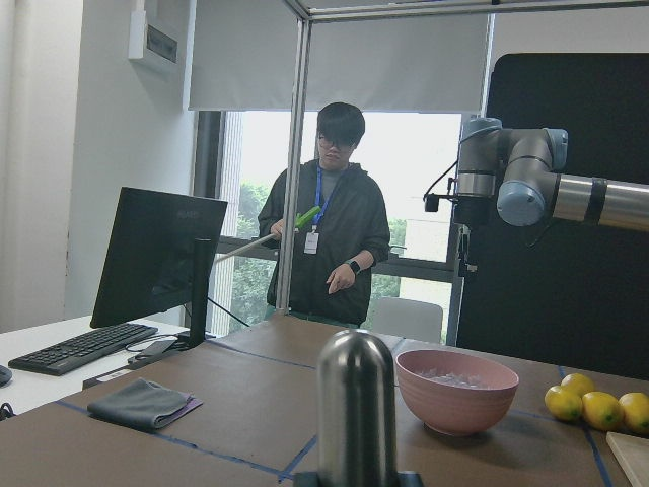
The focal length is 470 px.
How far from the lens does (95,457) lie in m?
0.591

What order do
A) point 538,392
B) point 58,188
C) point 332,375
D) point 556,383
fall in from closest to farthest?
point 332,375
point 538,392
point 556,383
point 58,188

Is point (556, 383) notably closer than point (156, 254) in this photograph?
Yes

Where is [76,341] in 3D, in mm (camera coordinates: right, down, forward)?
(-685, 262, 1300)

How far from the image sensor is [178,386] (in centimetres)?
84.3

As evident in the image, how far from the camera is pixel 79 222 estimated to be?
229.0 centimetres

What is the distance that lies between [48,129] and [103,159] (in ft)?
0.908

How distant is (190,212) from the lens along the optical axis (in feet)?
4.230

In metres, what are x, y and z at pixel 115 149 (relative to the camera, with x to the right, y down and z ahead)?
(-1.101, -0.507, 2.475)

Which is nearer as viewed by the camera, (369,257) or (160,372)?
(160,372)

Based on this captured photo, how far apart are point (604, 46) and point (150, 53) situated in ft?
7.612

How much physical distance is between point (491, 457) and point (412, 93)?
87.69 inches

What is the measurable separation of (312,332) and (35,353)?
0.701 metres

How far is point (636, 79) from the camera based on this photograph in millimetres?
2147

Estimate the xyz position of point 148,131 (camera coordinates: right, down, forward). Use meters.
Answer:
(-1.013, -0.660, 2.709)

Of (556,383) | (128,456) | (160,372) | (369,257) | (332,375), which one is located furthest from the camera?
(369,257)

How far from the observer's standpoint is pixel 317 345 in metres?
1.183

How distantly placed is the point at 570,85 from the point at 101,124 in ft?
7.547

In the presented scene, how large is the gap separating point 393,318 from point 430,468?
1.751 meters

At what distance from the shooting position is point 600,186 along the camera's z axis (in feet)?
2.506

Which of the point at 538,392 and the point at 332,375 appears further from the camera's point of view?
the point at 538,392

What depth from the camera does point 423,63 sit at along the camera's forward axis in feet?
8.393

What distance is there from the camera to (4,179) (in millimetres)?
2331
